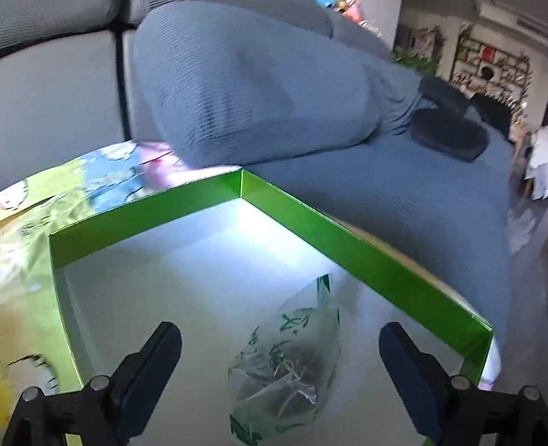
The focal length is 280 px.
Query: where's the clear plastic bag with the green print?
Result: it's inside the white box with the green rim.
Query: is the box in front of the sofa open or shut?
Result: it's open at the top.
Query: Is the green box at (x=356, y=249) nearer the camera than the spot at (x=368, y=50), or is it the reverse?
Result: green box at (x=356, y=249)
Query: Estimate the camera's range to the spot at (x=218, y=335). (Unit: cm)
Result: 18.7
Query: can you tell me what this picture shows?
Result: a crumpled see-through bag with green markings sits in a white, green-edged box in front of a grey-blue sofa, with dark gripper fingers at the bottom of the view.
Query: Let me know the depth of the spot at (x=313, y=231). (Unit: cm)
Result: 27.3
